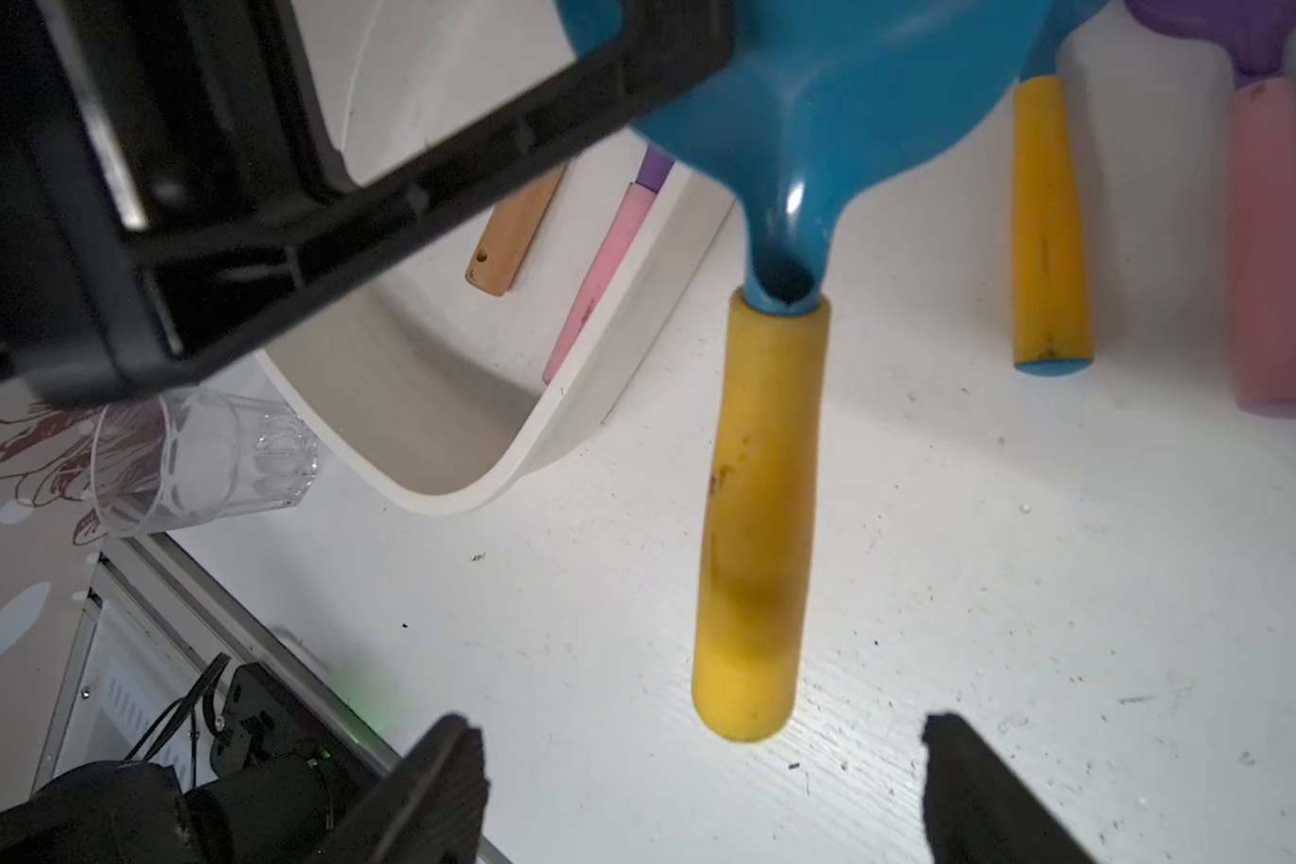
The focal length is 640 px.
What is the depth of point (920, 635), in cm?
25.2
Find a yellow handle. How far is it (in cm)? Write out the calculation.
Position in the image: (762, 476)
Edges: (705, 512), (813, 522)
Size in the image = √((813 - 705)² + (522 - 512)²) = 108 px
True size ≈ 1.9 cm
Depth = focal length · true size / size in the image = 640 · 1.9 / 108 = 11.3 cm
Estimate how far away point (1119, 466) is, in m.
0.229
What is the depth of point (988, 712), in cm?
23.9
